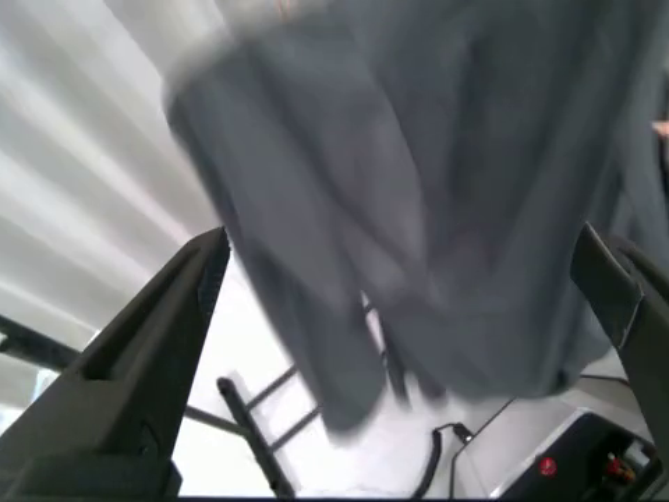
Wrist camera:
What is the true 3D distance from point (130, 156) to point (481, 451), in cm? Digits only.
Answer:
116.7
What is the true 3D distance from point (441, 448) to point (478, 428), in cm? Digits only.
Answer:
10.4
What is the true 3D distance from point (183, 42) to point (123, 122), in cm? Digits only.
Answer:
25.2
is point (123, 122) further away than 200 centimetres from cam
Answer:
No
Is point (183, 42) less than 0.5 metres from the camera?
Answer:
No
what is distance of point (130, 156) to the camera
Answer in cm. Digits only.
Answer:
123.5
